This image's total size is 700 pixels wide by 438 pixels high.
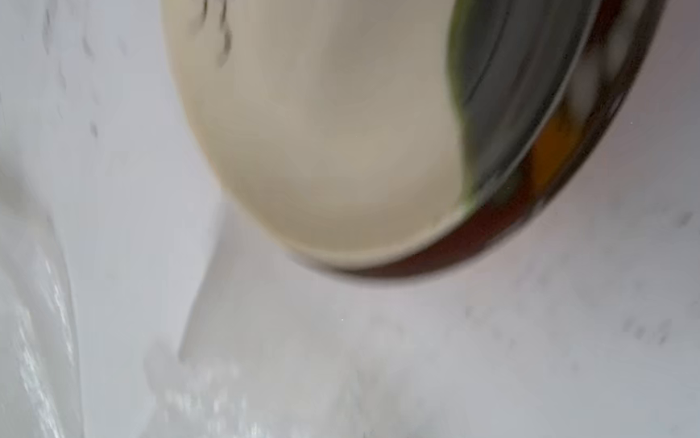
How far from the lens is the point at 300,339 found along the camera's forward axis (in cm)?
22.5

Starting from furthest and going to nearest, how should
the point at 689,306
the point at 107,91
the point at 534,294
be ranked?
the point at 107,91 > the point at 534,294 > the point at 689,306

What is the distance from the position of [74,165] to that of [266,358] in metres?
0.170

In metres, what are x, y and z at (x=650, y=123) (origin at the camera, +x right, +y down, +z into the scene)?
(0.074, -0.021, 0.143)

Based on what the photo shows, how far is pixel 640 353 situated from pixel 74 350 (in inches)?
13.46

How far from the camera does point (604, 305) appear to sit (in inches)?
6.09

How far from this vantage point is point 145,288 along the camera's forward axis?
0.289 meters

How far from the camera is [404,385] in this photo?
0.198 metres

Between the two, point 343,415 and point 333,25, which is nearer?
point 333,25

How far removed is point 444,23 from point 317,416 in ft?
0.500

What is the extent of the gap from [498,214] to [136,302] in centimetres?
23.2

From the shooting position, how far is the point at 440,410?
0.191 metres

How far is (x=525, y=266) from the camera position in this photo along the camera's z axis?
16.6cm

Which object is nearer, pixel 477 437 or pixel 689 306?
pixel 689 306

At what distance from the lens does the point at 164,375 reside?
294 mm

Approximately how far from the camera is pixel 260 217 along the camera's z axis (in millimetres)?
178

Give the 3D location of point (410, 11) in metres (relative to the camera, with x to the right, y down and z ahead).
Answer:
(0.016, -0.054, 0.161)
